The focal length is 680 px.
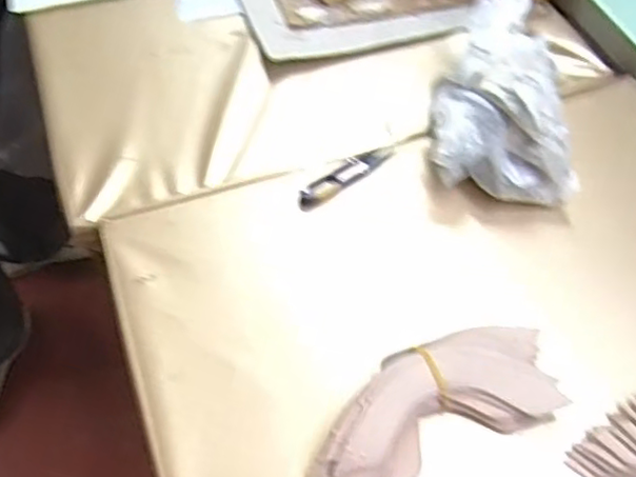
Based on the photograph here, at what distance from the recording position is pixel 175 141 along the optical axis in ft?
1.996

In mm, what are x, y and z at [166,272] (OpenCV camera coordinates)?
(-117, 26, 526)

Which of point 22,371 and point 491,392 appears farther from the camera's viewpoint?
point 22,371

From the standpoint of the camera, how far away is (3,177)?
3.850 feet

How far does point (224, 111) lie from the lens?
627 mm

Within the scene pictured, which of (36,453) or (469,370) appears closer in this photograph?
(469,370)

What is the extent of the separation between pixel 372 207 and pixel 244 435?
0.218 m

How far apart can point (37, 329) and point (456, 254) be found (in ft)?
3.217

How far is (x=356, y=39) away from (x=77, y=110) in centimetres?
27.9

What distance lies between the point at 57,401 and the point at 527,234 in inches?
39.19

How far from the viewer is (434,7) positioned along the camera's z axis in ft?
2.334

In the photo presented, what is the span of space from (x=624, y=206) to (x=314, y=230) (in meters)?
0.265

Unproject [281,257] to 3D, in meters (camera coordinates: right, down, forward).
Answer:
(-0.029, 0.015, 0.542)

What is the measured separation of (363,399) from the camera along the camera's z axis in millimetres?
444

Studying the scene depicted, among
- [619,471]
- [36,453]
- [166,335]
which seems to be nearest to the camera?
[619,471]

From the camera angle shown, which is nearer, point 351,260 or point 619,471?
point 619,471

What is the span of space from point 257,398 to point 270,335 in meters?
0.051

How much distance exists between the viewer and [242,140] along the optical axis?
608 mm

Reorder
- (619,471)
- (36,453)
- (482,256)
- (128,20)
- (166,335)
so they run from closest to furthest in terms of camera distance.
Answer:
(619,471), (166,335), (482,256), (128,20), (36,453)

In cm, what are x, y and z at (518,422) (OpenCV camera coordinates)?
(13.5, 12.4, 45.9)

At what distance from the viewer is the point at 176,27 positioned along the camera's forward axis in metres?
0.695

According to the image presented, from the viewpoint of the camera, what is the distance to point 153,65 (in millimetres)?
660

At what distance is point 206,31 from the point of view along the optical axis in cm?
69.3
